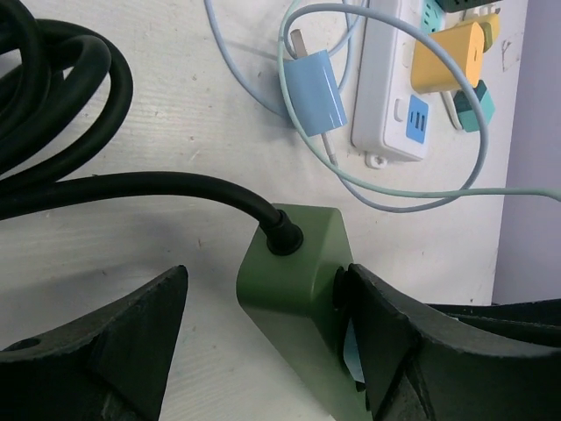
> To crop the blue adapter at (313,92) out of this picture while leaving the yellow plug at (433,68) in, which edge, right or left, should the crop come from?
left
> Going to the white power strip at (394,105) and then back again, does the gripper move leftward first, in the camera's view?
no
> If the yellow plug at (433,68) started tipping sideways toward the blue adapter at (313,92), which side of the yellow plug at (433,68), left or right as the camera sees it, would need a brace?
left
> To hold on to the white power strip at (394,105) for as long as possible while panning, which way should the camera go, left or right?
right
